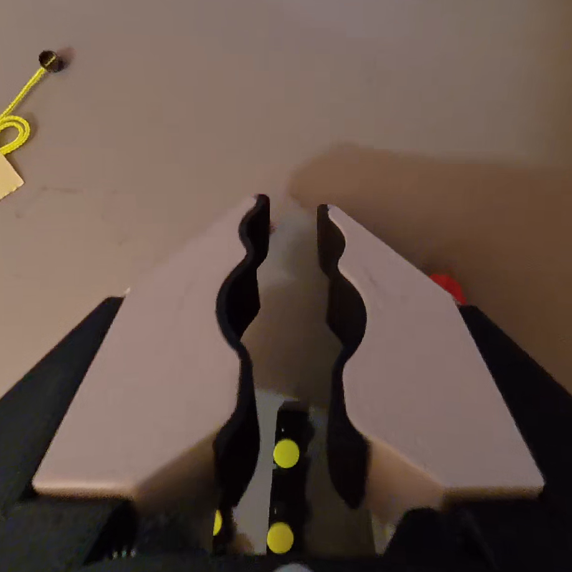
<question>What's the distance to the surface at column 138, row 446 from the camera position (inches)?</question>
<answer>Estimated at 2.8 in.</answer>
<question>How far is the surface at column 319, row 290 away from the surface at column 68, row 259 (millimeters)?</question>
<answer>Best guess: 84 mm.</answer>
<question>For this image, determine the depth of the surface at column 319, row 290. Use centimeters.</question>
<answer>Its depth is about 16.7 cm.</answer>
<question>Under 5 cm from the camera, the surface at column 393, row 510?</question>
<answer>no</answer>
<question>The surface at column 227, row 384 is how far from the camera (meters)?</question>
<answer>Somewhere near 0.079 m.</answer>
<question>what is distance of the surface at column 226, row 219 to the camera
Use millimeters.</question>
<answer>121 mm from the camera.</answer>
